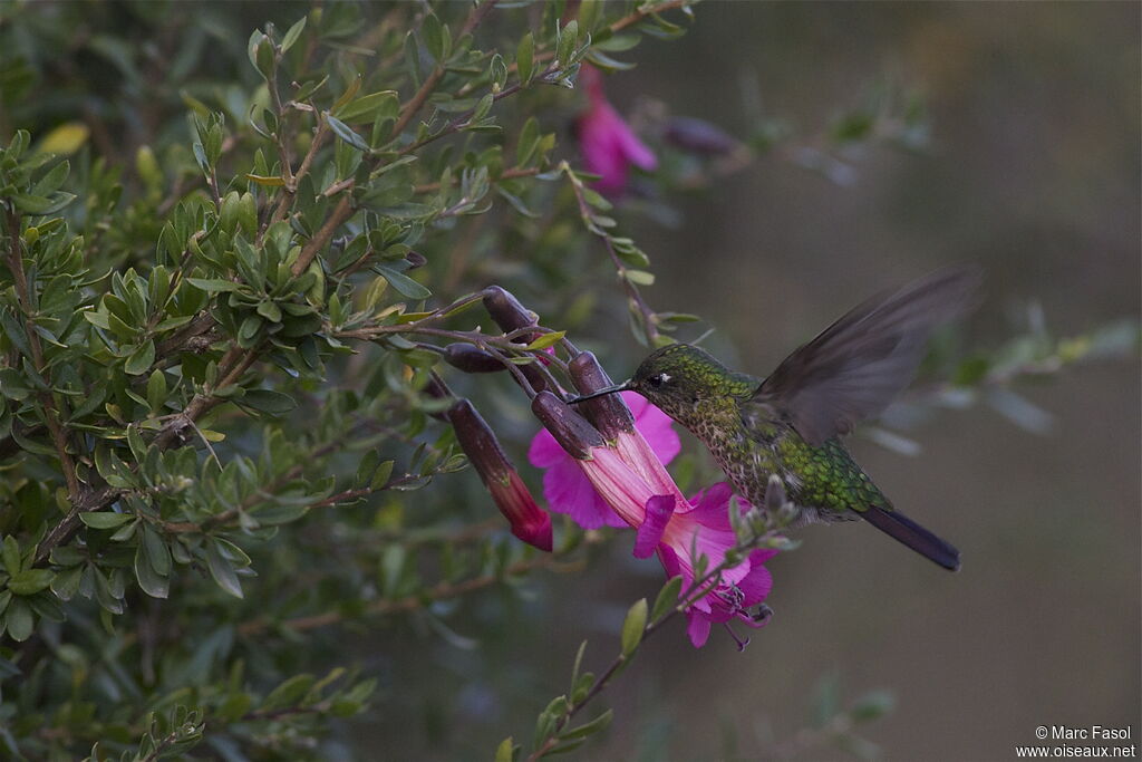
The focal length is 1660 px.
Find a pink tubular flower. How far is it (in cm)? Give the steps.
Pixel: (648, 509)
Edge pixels: (533, 411), (762, 623)
Size in the image = sqrt((762 - 533)^2 + (623 - 411)^2) = 312 px
Physical size: about 7.9 cm
Distance = focal length * physical size / size in the image = 1660 * 7.9 / 312 = 42.0 cm
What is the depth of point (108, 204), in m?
0.452
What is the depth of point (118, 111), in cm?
55.4
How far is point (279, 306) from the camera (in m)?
0.379
